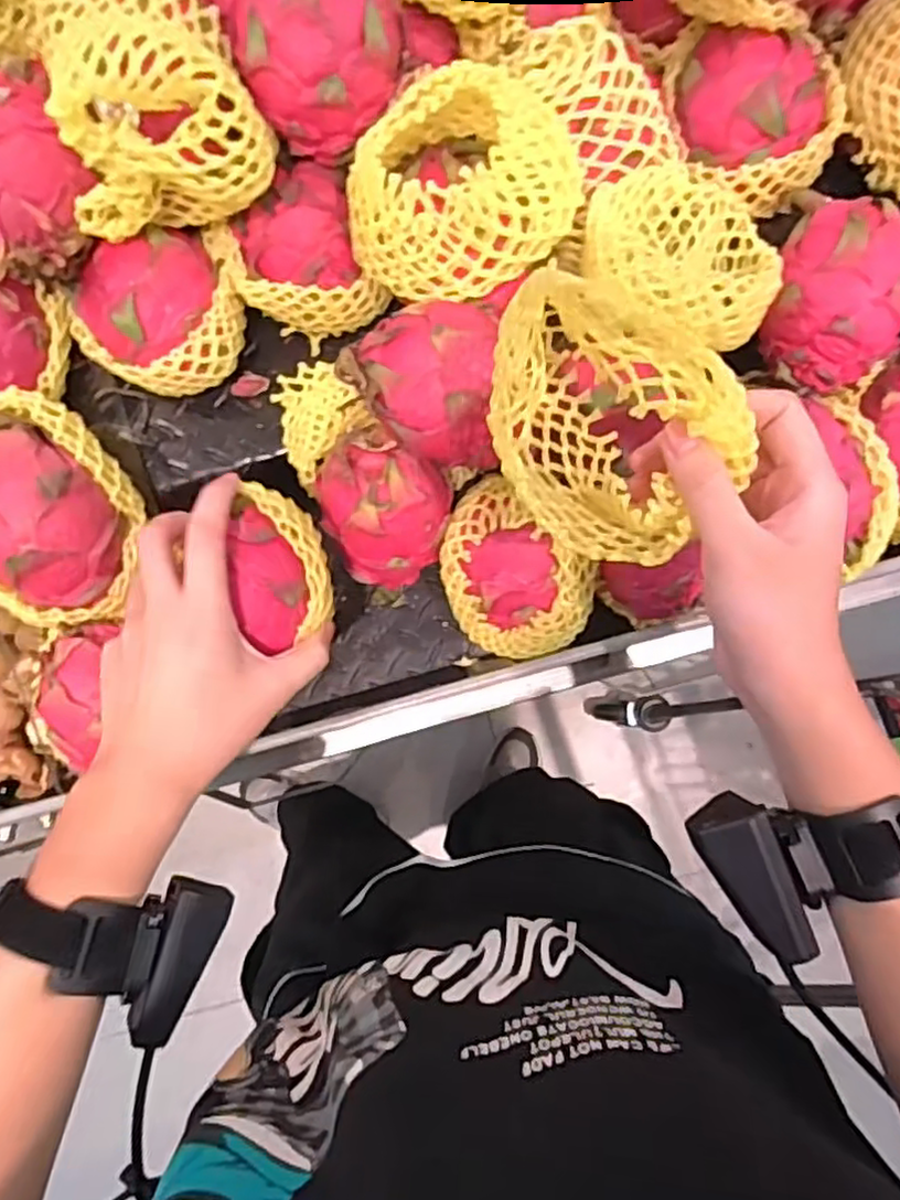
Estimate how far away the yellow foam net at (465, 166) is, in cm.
38.4
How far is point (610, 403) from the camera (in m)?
0.28
